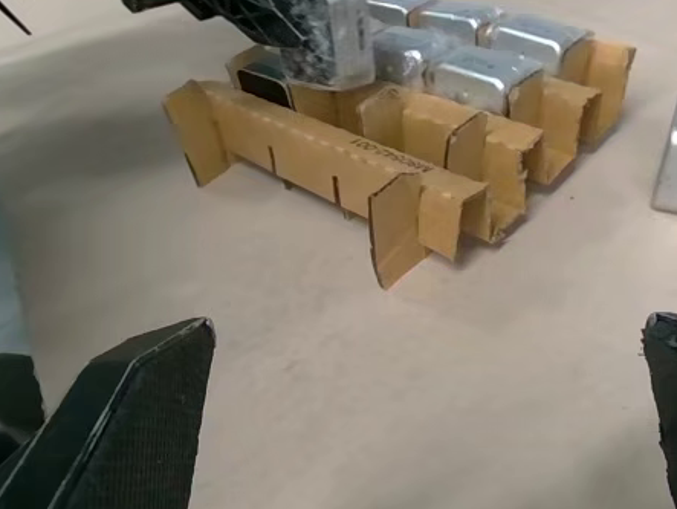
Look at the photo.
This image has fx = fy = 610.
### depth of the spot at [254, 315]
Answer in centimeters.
Estimated at 25.0 cm.

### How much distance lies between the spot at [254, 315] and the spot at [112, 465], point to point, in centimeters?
~18.7 cm

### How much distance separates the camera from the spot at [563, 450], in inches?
Around 7.1 in.

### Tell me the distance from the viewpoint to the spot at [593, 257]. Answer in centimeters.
Close to 24.1 cm.

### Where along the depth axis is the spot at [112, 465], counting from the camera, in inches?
Depth: 2.5 in.

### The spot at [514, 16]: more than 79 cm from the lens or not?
No.

